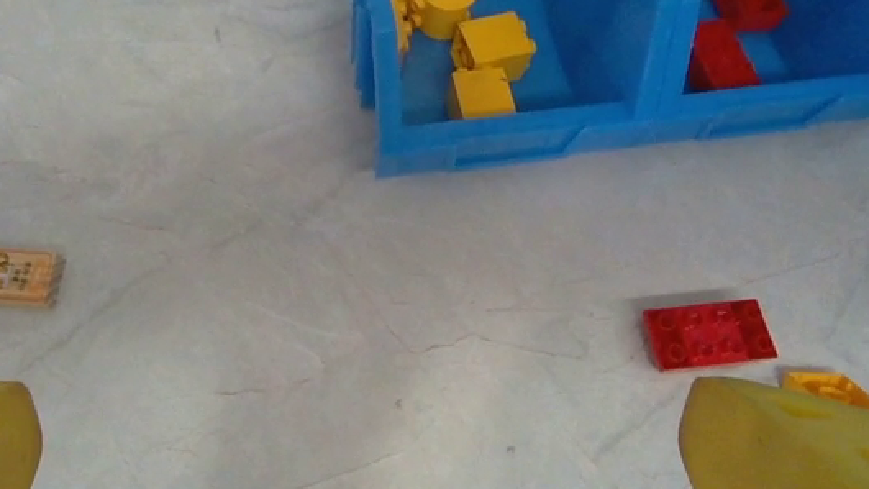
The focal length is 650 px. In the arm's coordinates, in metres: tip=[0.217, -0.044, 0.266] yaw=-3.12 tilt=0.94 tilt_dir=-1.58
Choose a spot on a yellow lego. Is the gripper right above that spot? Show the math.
Yellow lego: pixel (495, 41)
Going straight down, the gripper lands at: (332, 480)
Gap right in the image ≈ 0.097 m
Gap up in the image ≈ 0.242 m
Image right, in the arm's axes = (cos(yaw), sin(yaw)) = (cos(-3.12), sin(-3.12)) = (-1.000, -0.022)
Image up, in the arm's axes = (-sin(yaw), cos(yaw)) = (0.022, -1.000)
Move = gap right × image right + gap up × image up = 0.097 × (-1.000, -0.022) + 0.242 × (0.022, -1.000) = (-0.092, -0.244) m
New position = tip + move = (0.217, -0.044) + (-0.092, -0.244) = (0.125, -0.288) m
Length of the move = √((-0.092)² + (-0.244)²) = 0.261 m
Lined up (within 0.02 m)? 0.261 ≥ 0.02, so no
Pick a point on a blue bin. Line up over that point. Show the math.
Blue bin: pixel (612, 0)
Going straight down, the gripper lands at: (332, 480)
Gap right in the image ≈ 0.151 m
Gap up in the image ≈ 0.236 m
Image right, in the arm's axes = (cos(yaw), sin(yaw)) = (cos(-3.12), sin(-3.12)) = (-1.000, -0.022)
Image up, in the arm's axes = (-sin(yaw), cos(yaw)) = (0.022, -1.000)
Move = gap right × image right + gap up × image up = 0.151 × (-1.000, -0.022) + 0.236 × (0.022, -1.000) = (-0.146, -0.239) m
New position = tip + move = (0.217, -0.044) + (-0.146, -0.239) = (0.071, -0.283) m
Length of the move = √((-0.146)² + (-0.239)²) = 0.280 m
Lined up before moving (within 0.02 m)? 0.280 ≥ 0.02, so no
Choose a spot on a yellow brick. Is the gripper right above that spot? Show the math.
Yellow brick: pixel (481, 94)
Going straight down, the gripper lands at: (332, 480)
Gap right in the image ≈ 0.084 m
Gap up in the image ≈ 0.202 m
Image right, in the arm's axes = (cos(yaw), sin(yaw)) = (cos(-3.12), sin(-3.12)) = (-1.000, -0.022)
Image up, in the arm's axes = (-sin(yaw), cos(yaw)) = (0.022, -1.000)
Move = gap right × image right + gap up × image up = 0.084 × (-1.000, -0.022) + 0.202 × (0.022, -1.000) = (-0.080, -0.204) m
New position = tip + move = (0.217, -0.044) + (-0.080, -0.204) = (0.137, -0.248) m
Length of the move = √((-0.080)² + (-0.204)²) = 0.219 m
Lined up (within 0.02 m)? 0.219 ≥ 0.02, so no
